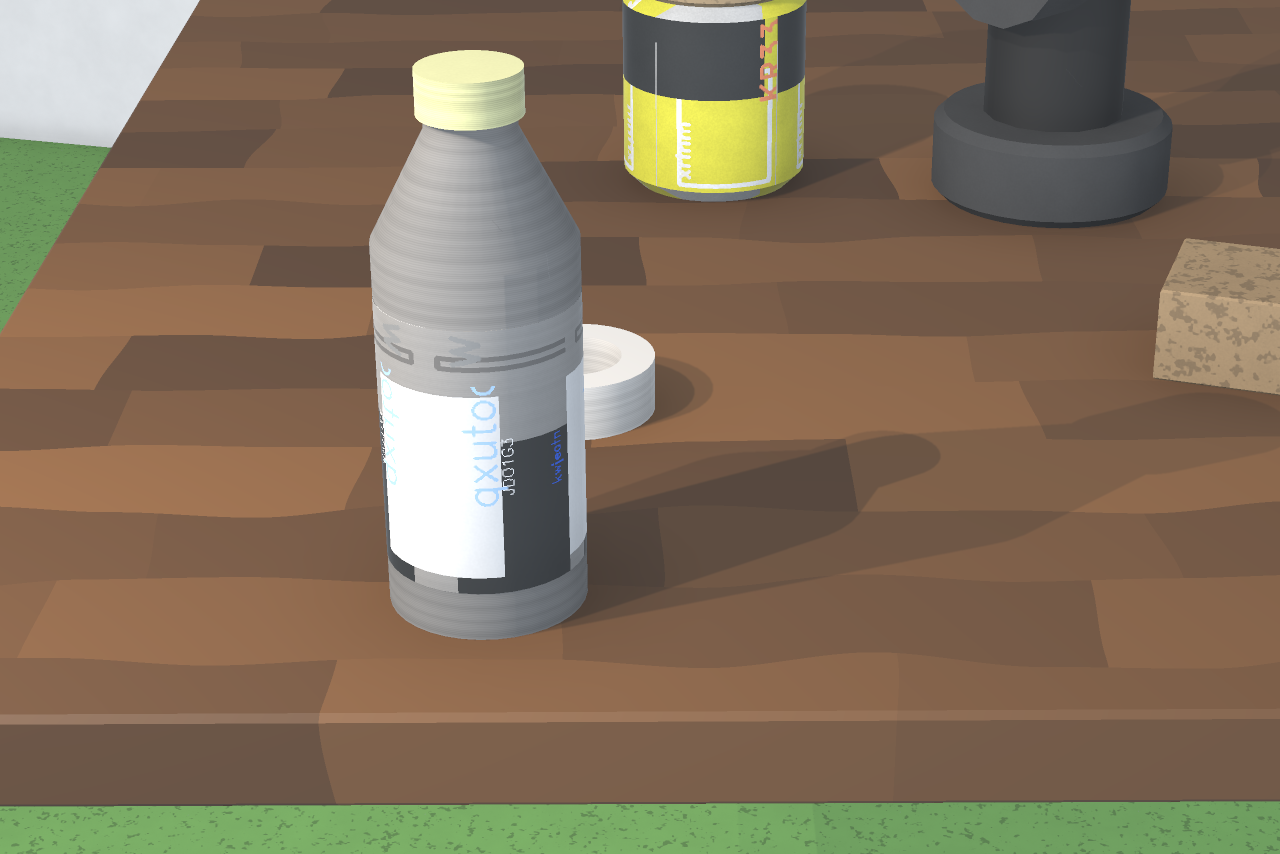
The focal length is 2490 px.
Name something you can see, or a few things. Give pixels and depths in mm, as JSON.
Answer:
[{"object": "bottle", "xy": [479, 365], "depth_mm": 674}]

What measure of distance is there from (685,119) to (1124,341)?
0.708ft

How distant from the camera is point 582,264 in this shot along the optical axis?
97.1 cm

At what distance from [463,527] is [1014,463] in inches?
8.14

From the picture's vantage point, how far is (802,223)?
1009 mm

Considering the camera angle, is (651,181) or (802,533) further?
(651,181)

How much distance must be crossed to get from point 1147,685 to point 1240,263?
0.241 metres

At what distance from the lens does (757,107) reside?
39.90 inches

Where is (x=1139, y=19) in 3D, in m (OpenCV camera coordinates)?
(0.255, -0.208, 1.268)

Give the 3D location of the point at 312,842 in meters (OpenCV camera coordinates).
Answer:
(-0.271, 0.343, 2.055)

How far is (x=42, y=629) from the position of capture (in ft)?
2.358

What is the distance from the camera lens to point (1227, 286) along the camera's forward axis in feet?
2.811

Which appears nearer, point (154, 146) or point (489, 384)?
point (489, 384)

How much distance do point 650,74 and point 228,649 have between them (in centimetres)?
39.0

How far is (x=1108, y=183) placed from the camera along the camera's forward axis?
3.256 feet

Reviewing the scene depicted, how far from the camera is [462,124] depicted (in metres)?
0.660

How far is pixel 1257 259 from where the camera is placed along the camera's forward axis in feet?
2.884

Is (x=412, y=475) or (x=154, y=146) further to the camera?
(x=154, y=146)
